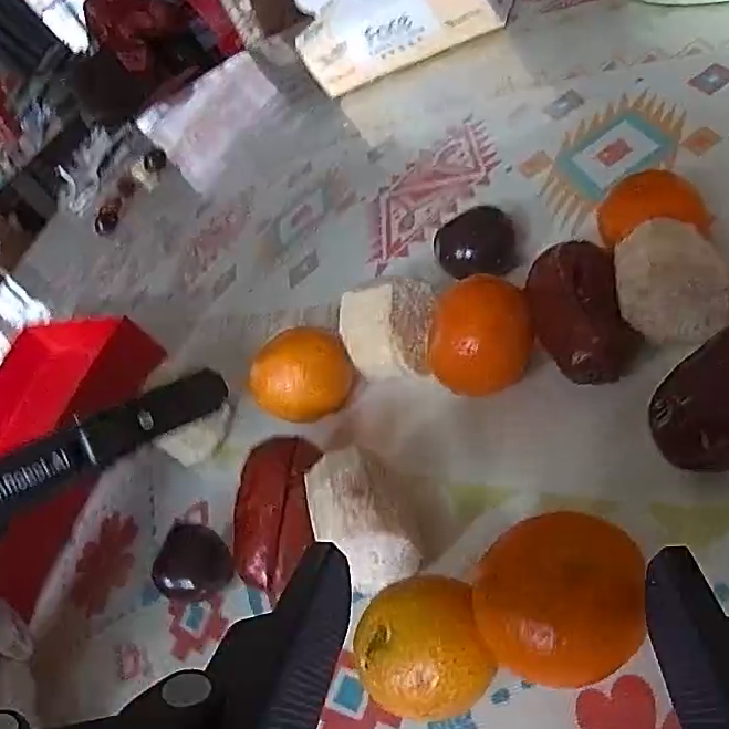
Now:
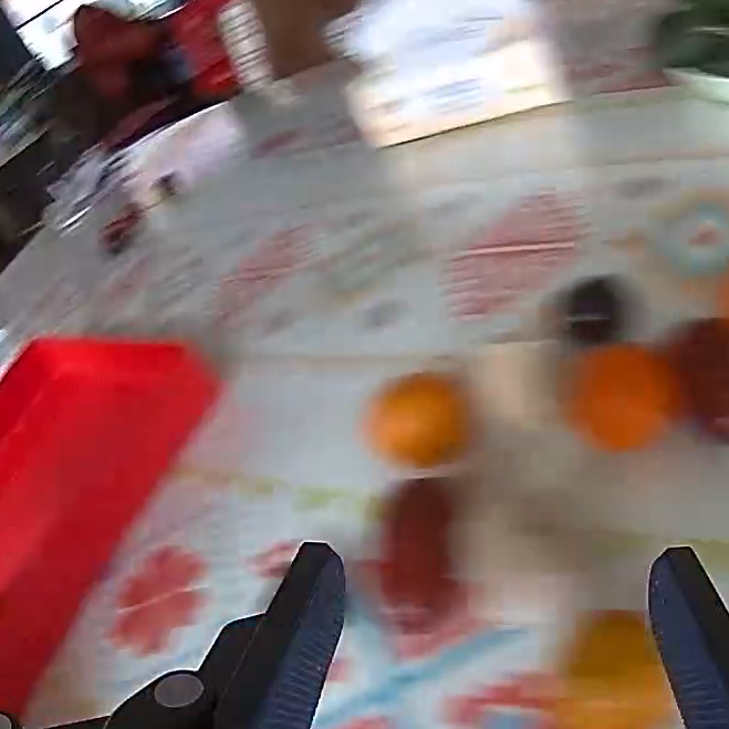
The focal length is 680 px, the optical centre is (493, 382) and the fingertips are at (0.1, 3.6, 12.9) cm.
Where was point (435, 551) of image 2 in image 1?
[279, 513]
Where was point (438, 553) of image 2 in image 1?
[282, 516]
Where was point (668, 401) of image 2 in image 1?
[525, 337]
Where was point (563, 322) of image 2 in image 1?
[442, 259]
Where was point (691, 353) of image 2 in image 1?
[554, 281]
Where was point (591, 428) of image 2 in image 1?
[441, 374]
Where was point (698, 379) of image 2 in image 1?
[556, 311]
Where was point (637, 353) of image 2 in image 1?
[496, 285]
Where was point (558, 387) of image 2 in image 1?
[420, 329]
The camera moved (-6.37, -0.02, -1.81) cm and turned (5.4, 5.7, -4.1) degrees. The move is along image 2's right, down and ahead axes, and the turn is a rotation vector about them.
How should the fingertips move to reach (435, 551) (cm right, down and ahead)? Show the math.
In image 1: (279, 513)
Lens distortion: small
Corrected for the turn = (279, 513) rotated by (-5.4, -5.7, 4.1) degrees = (184, 568)
Parallax in x = 184 - 435 = -251 px
Pixels from centre = 184 - 493 = -309 px
Depth = (focal length × move right - pixels from centre × move ahead) / parallax = (680 × (-6.37) - (-309) × (-1.81)) / (-251) = (-4331.6 - 559.29) / (-251) = -4890.89 / (-251) = 19.5 cm
Right of the camera ≈ -1.7 cm
Down from the camera ≈ 5.0 cm
Offset = (right, down, depth) - fingertips = (-1.7, 5.0, 19.5) - (0.1, 3.6, 12.9) = (-1.8, 1.4, 6.6) cm
Would the fingertips close on that exact spot? no
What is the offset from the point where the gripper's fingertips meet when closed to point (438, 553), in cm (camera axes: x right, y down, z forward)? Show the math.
In image 1: (282, 516)
Lens distortion: small
Corrected for the turn = (282, 516) rotated by (-5.4, -5.7, 4.1) degrees = (187, 571)
Parallax in x = 187 - 438 = -251 px
Pixels from centre = 187 - 493 = -306 px
Depth = (focal length × move right - pixels from centre × move ahead) / parallax = (680 × (-6.37) - (-306) × (-1.81)) / (-251) = (-4331.6 - 553.86) / (-251) = -4885.46 / (-251) = 19.5 cm
Right of the camera = (x - centre x) × depth / focal length = (438 - 493) × 19.5 / 680 = -1.6 cm
Down from the camera = (y - centre y) × depth / focal length = (553 - 382) × 19.5 / 680 = 4.9 cm
Offset = (right, down, depth) - fingertips = (-1.6, 4.9, 19.5) - (0.1, 3.6, 12.9) = (-1.7, 1.3, 6.6) cm
Would the fingertips close on that exact spot? no
